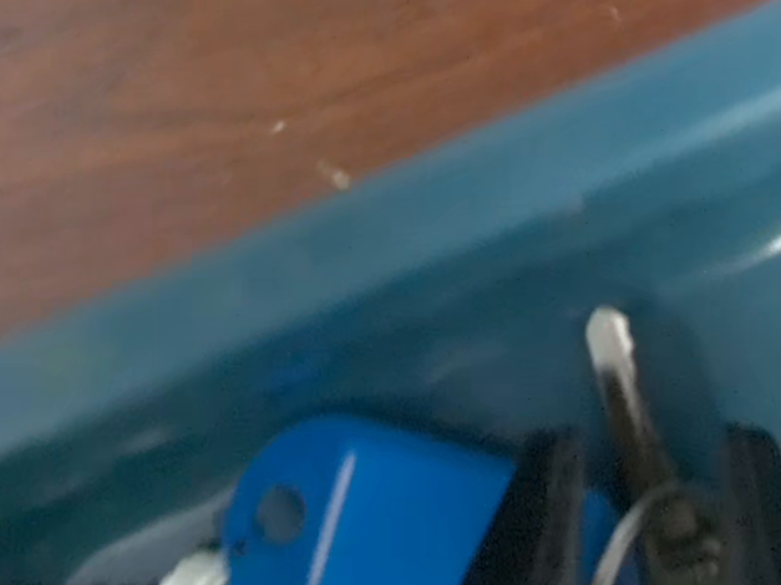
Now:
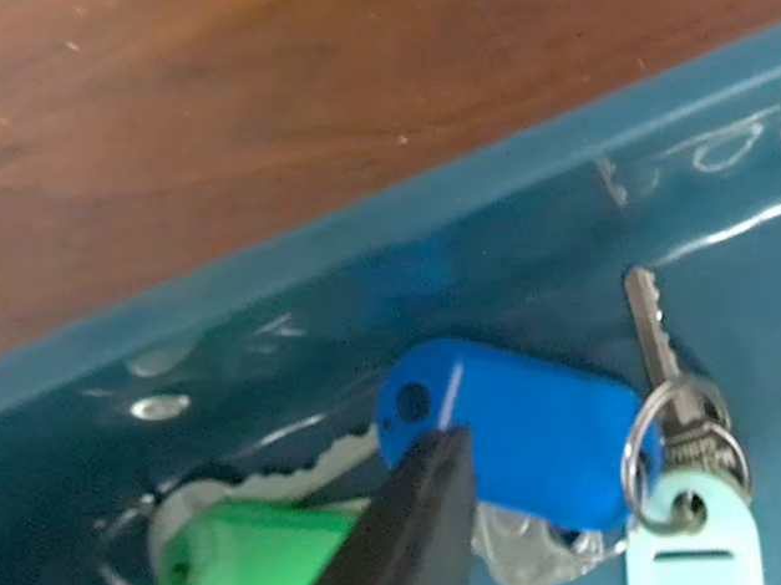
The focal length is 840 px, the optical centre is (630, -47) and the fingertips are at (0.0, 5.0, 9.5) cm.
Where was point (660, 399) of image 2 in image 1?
[642, 517]
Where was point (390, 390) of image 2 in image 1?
[249, 496]
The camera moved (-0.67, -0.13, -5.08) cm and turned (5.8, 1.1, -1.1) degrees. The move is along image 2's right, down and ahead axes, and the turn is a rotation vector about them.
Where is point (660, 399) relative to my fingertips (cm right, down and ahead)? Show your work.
Same point in image 1: (642, 517)
Lens distortion: small
Corrected for the turn = (642, 517) rotated by (-5.8, -1.1, 1.1) degrees = (614, 650)
Parallax in y = 650 - 399 = 251 px
Pixels from centre = 650 - (-47) = 697 px
Depth = (focal length × move down - pixels from centre × move ahead) / parallax = (840 × (-0.13) - 697 × (-5.08)) / 251 = (-109.2 - (-3540.76)) / 251 = 3431.56 / 251 = 13.7 cm
Right of the camera ≈ 0.5 cm
Down from the camera ≈ 6.8 cm
From the fingertips = (right, down, depth) - fingertips = (0.5, 6.8, 13.7) - (0.0, 5.0, 9.5) = (0.5, 1.8, 4.2) cm
Would the fingertips close on that exact spot? no
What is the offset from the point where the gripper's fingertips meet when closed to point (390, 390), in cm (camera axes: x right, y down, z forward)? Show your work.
Same point in image 1: (249, 496)
Lens distortion: small
Corrected for the turn = (249, 496) rotated by (-5.8, -1.1, 1.1) degrees = (187, 623)
Parallax in y = 623 - 390 = 233 px
Pixels from centre = 623 - (-47) = 670 px
Depth = (focal length × move down - pixels from centre × move ahead) / parallax = (840 × (-0.13) - 670 × (-5.08)) / 233 = (-109.2 - (-3403.6)) / 233 = 3294.4 / 233 = 14.1 cm
Right of the camera ≈ -4.0 cm
Down from the camera ≈ 6.8 cm
From the fingertips = (right, down, depth) - fingertips = (-4.0, 6.8, 14.1) - (0.0, 5.0, 9.5) = (-4.0, 1.8, 4.6) cm
Would the fingertips close on that exact spot? no
